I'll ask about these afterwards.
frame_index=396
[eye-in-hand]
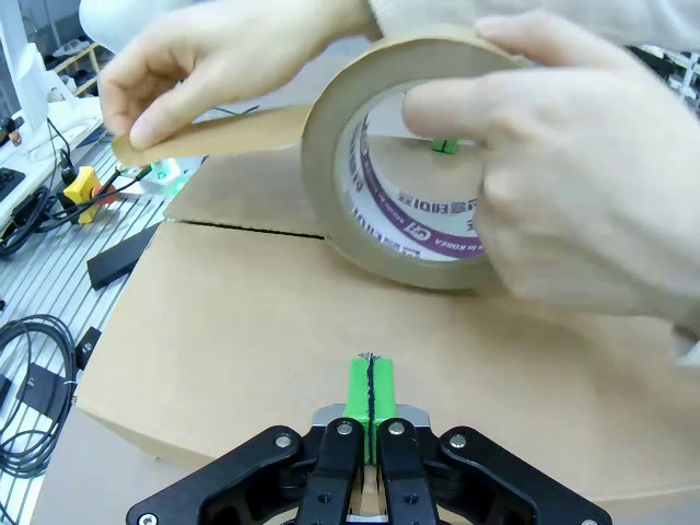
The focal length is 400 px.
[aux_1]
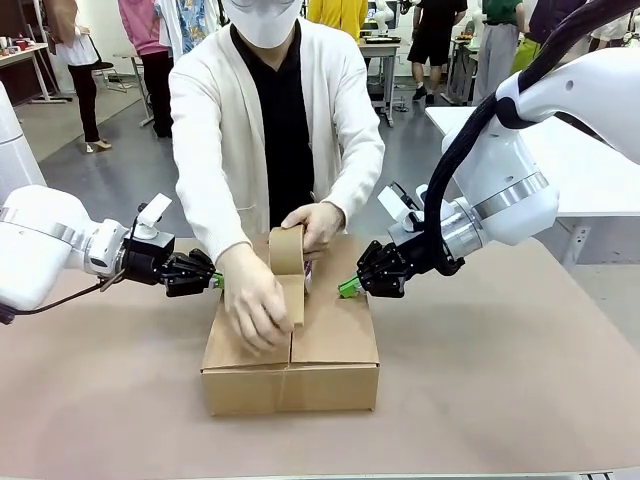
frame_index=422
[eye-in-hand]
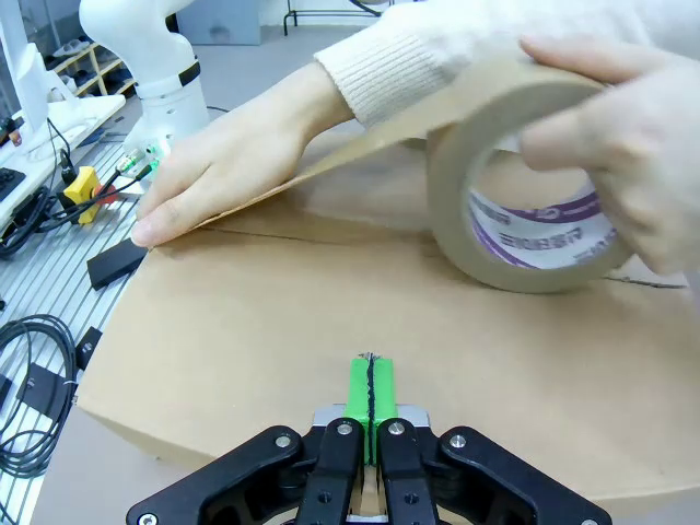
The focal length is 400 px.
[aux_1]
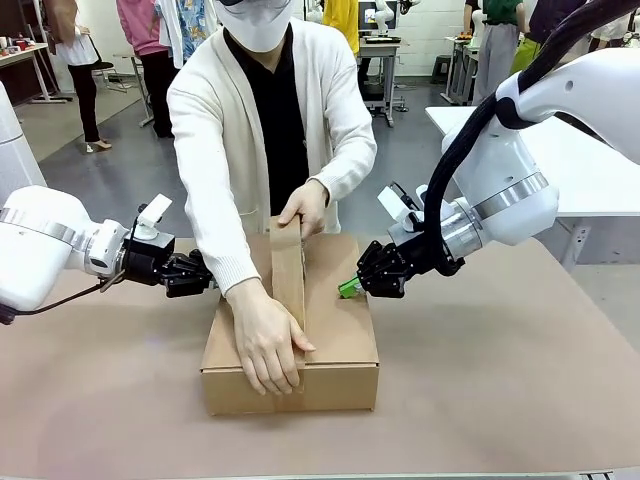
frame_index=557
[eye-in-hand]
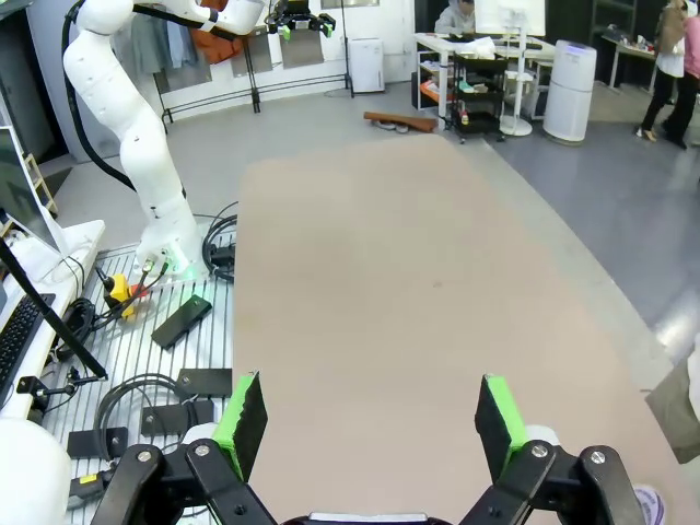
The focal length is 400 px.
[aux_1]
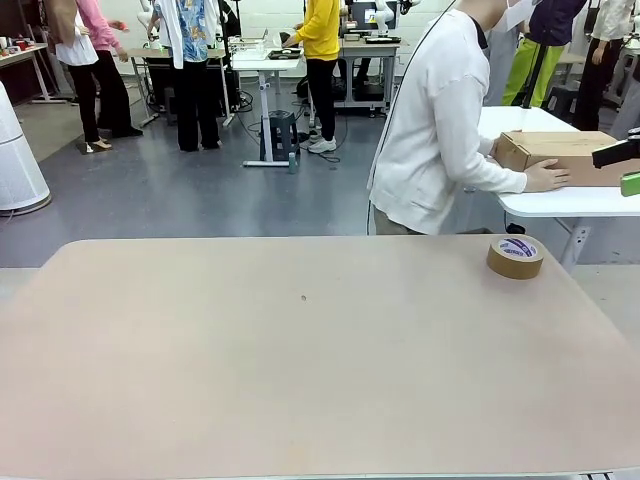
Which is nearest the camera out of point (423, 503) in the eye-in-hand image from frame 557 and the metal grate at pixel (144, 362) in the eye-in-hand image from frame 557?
point (423, 503) in the eye-in-hand image from frame 557
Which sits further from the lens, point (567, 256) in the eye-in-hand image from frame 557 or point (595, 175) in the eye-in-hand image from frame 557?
point (595, 175) in the eye-in-hand image from frame 557
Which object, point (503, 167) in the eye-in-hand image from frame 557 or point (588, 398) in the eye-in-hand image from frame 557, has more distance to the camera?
point (503, 167) in the eye-in-hand image from frame 557
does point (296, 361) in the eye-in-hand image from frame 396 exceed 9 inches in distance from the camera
No.
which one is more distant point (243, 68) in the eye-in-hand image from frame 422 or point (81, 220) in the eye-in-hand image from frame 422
point (243, 68) in the eye-in-hand image from frame 422
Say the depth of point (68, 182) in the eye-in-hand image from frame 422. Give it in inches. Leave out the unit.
22.4
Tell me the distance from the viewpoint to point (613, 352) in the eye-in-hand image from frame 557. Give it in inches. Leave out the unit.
21.0
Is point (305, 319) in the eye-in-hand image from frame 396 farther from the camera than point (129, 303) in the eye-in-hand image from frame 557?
No.
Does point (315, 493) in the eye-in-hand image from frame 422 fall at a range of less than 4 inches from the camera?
Yes.
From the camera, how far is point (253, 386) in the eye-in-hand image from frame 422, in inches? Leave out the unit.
6.4
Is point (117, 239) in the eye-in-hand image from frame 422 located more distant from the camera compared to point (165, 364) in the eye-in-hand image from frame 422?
Yes.
